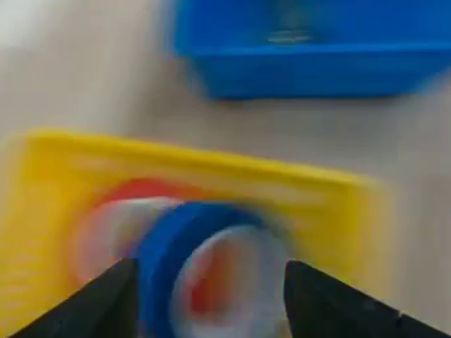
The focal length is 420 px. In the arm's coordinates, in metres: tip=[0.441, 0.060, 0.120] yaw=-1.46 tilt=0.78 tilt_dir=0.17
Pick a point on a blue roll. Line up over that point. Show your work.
Blue roll: pixel (202, 285)
Going straight down, the gripper lands at: (211, 309)
Error right in the picture ~ -0.003 m
Error up in the picture ~ 0.007 m
Picture right, in the arm's axes = (cos(yaw), sin(yaw)) = (cos(-1.46), sin(-1.46)) = (0.111, -0.994)
Picture up, in the arm's axes = (-sin(yaw), cos(yaw)) = (0.994, 0.111)
Move = error right * picture right + error up * picture up = -0.003 * (0.111, -0.994) + 0.007 * (0.994, 0.111) = (0.007, 0.004) m
Target = tip + move = (0.441, 0.060) + (0.007, 0.004) = (0.448, 0.064) m
Length of the move = sqrt(0.007**2 + 0.004**2) = 0.008 m
Lined up already (within 0.02 m)? 0.008 < 0.02, so yes
